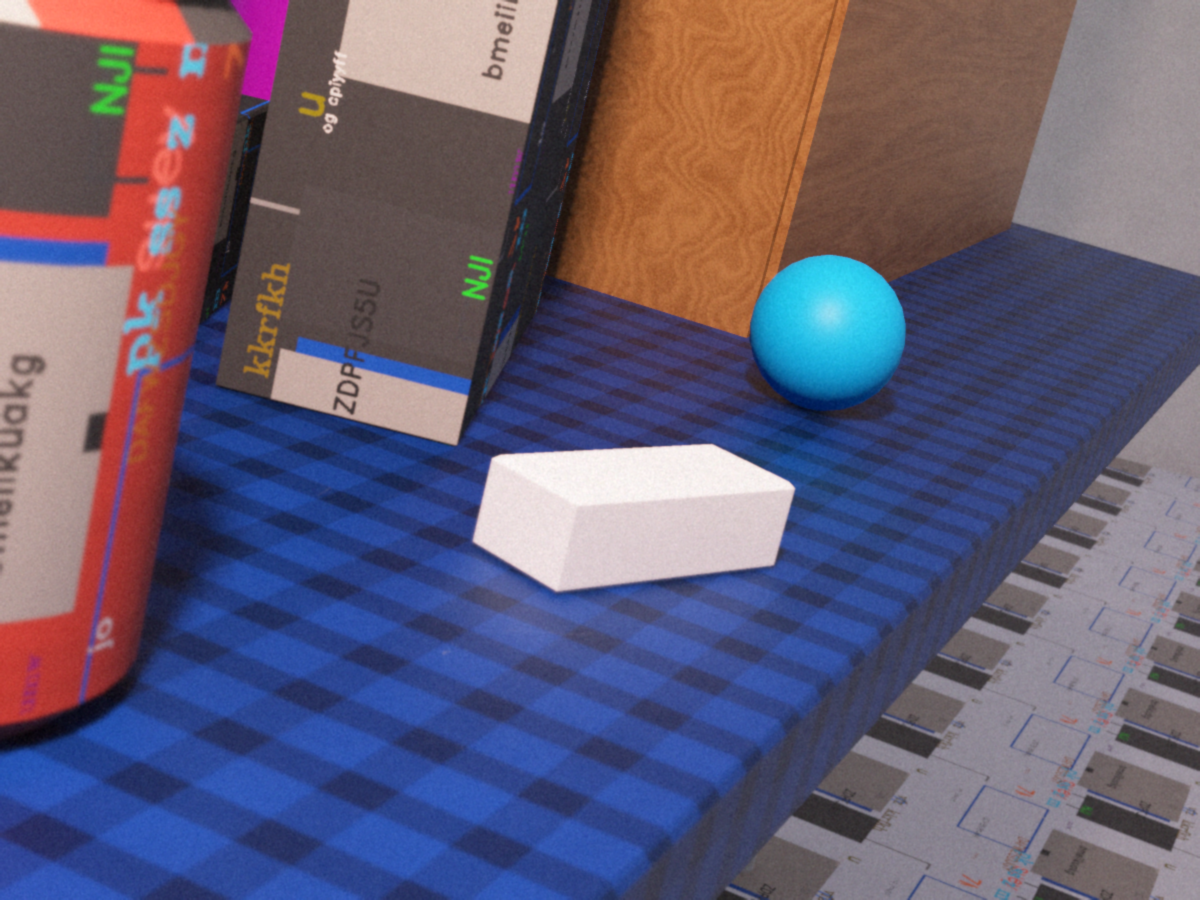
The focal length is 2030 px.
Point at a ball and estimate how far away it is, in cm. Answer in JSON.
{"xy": [827, 333], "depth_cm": 57.8}
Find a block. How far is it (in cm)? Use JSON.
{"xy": [630, 515], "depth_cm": 40.7}
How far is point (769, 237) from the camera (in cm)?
67.3
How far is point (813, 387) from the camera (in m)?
0.58
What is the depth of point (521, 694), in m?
0.35
